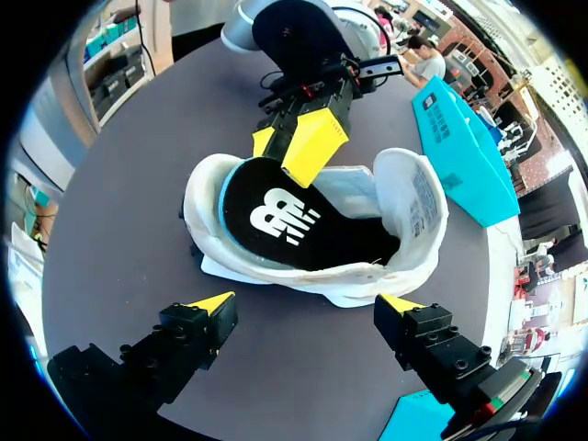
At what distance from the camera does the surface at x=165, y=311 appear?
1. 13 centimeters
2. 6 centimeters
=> 2.
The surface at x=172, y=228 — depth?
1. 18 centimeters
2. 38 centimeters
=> 1.
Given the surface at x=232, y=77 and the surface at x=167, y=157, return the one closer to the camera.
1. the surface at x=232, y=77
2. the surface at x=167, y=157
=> 2.
